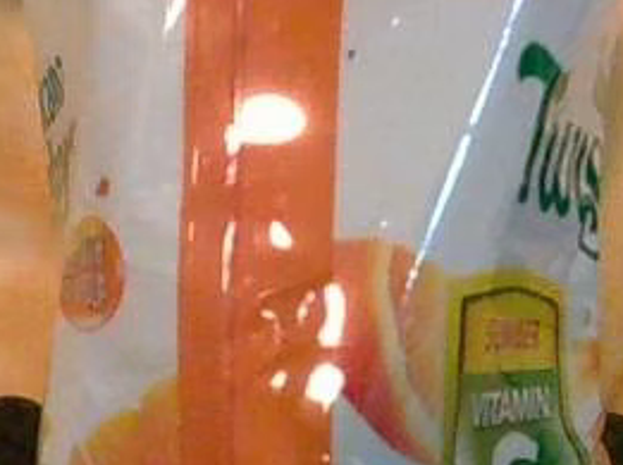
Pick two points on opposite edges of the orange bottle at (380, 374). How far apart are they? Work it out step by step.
Actual size ~ 4.1 cm
Opposite edges: (51, 374), (597, 374)
Apparent size = 597 - 51 = 546 px
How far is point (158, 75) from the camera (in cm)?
6.7
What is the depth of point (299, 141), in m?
0.065
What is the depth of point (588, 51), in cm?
7.0
